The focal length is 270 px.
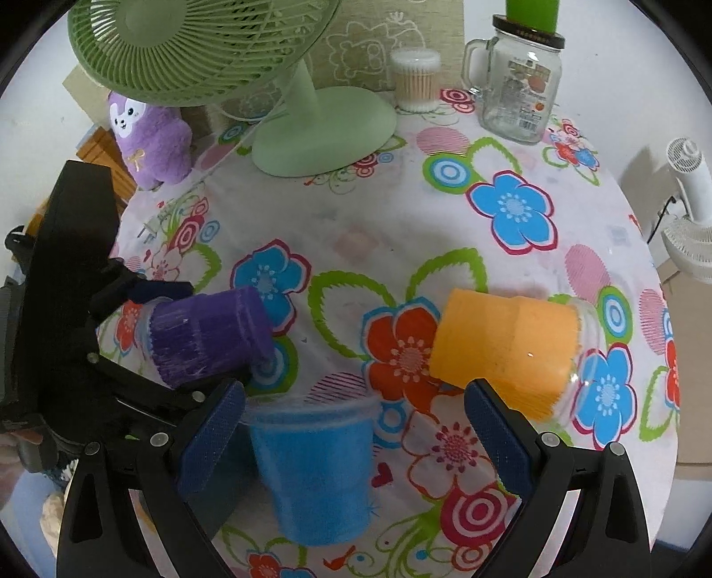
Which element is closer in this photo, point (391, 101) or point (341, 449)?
point (341, 449)

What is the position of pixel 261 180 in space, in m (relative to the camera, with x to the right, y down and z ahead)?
(-0.099, -0.133, 0.261)

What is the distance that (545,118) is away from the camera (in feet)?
0.58

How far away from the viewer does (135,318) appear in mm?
235

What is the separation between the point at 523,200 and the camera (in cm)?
19.7

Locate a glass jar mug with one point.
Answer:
[517, 94]

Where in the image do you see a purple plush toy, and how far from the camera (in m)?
[146,142], 0.233 m

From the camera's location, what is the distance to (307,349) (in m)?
0.19

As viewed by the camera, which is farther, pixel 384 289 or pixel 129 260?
pixel 129 260

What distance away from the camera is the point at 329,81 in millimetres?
284

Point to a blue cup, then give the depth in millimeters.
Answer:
[315,467], 103 millimeters

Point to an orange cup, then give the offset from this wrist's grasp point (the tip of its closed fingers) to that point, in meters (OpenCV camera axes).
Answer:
(506, 350), offset (0.068, -0.015, -0.020)

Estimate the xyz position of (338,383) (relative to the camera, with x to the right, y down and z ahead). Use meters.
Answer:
(-0.010, 0.052, 0.175)

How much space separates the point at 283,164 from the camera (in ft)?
0.82

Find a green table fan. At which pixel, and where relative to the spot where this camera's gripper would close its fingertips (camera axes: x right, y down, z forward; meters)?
(319, 129), offset (-0.037, -0.220, 0.115)

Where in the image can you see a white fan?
[689, 223]

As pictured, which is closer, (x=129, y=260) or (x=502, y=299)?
(x=502, y=299)

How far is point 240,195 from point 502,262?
0.26 meters

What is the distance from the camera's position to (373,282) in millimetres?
196

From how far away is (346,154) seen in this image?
24.0cm

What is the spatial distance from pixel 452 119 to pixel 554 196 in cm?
14.6

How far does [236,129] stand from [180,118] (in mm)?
93

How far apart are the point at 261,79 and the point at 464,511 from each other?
332mm
